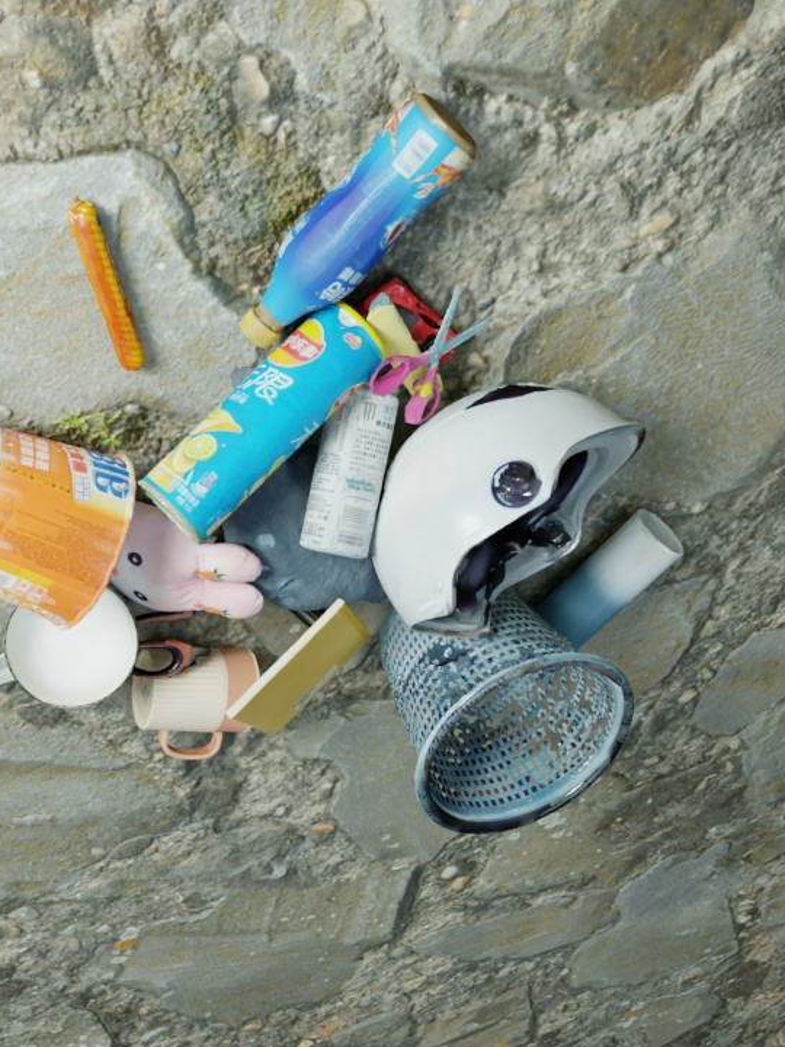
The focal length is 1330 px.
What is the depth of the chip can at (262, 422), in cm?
103.9
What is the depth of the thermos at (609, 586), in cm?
139.3
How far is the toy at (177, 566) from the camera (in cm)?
114.6
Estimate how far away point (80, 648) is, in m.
1.15
